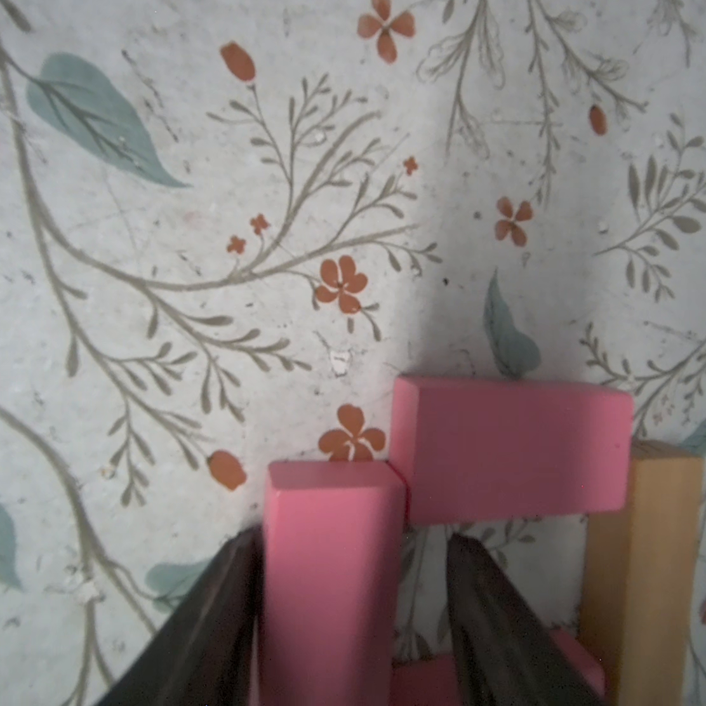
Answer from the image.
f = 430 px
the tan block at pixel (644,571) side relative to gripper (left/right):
Right.
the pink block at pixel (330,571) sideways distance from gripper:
Left: 0.6 centimetres.
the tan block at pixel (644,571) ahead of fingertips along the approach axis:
1.2 centimetres.
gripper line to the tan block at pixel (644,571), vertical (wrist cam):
Down: 1.9 centimetres.
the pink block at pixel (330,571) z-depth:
8.4 centimetres.
